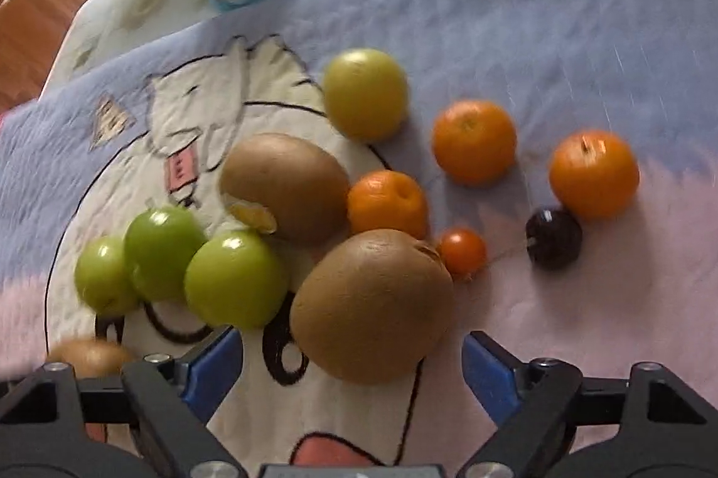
If the dark fruit at (x=554, y=236) were nudged slightly to the right in the image, would the gap between it and the yellow-green apple at (x=366, y=92) in the photo shrink?
(A) yes (B) no
B
If the dark fruit at (x=554, y=236) were laid flat and centered on top of the yellow-green apple at (x=366, y=92), would it overhang the edges?
(A) yes (B) no
B
Suppose the yellow-green apple at (x=366, y=92) and the dark fruit at (x=554, y=236) swapped spots. In the image, which side of the yellow-green apple at (x=366, y=92) would the dark fruit at (x=554, y=236) then be on: left or right?
(A) left (B) right
A
Suppose the robot's fingers can barely span the dark fruit at (x=554, y=236). Would they span the yellow-green apple at (x=366, y=92)?
(A) yes (B) no
B
